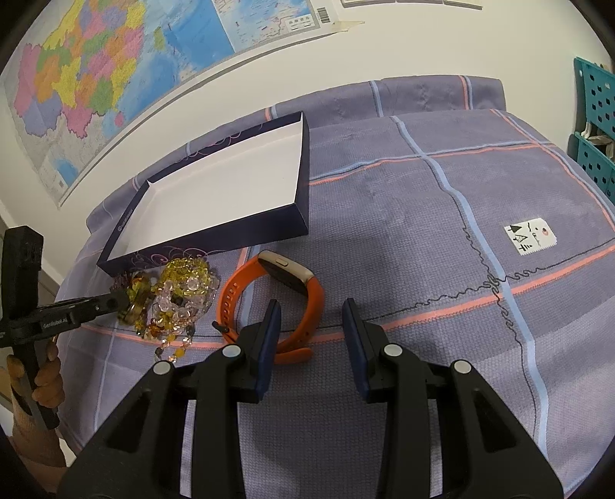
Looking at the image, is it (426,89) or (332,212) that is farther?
(426,89)

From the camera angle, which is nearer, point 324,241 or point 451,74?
point 324,241

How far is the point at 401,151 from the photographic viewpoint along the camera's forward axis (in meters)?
0.211

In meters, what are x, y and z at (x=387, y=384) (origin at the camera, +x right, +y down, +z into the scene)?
(0.024, 0.042, 0.061)

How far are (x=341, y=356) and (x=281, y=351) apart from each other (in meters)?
0.031

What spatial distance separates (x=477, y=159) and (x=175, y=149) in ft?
1.601

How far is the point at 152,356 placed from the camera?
0.146 meters

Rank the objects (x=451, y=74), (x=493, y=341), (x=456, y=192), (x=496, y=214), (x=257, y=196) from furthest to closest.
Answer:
(x=451, y=74)
(x=257, y=196)
(x=456, y=192)
(x=496, y=214)
(x=493, y=341)

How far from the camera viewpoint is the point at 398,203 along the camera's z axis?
167 mm

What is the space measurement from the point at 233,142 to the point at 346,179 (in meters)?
0.190

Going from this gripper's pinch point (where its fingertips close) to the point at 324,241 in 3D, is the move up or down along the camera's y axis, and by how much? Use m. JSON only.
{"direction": "up", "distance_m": 0.041}

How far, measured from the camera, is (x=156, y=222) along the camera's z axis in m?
0.282

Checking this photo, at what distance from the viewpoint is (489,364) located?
0.079m

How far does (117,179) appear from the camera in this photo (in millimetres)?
419

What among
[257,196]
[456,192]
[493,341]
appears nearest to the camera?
[493,341]

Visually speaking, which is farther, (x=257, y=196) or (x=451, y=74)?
(x=451, y=74)

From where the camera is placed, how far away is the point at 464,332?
0.314ft

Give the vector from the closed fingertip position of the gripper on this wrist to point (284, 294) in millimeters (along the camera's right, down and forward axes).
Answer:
(-18, -6, 21)

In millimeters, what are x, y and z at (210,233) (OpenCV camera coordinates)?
(-78, -11, 175)

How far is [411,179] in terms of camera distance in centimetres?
18.0

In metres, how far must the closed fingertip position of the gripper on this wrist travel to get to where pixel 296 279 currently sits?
0.020

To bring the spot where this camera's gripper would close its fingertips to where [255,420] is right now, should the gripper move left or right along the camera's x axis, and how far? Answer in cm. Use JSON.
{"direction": "left", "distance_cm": 3.0}

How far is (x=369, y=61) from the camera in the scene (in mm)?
274

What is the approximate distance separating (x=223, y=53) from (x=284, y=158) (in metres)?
0.228

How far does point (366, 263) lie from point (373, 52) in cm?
33.9

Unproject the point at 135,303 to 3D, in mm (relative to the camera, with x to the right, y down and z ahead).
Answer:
(-162, 52, 171)
